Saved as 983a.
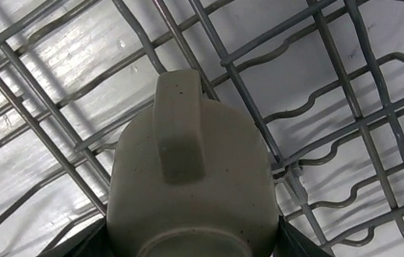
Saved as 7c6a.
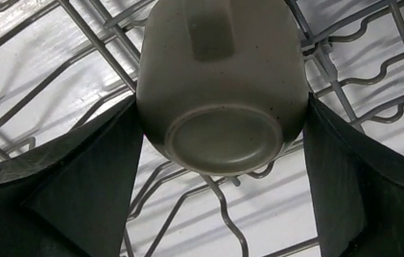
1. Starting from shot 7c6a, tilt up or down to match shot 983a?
Up.
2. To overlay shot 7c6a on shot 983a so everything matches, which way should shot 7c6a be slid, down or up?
Down.
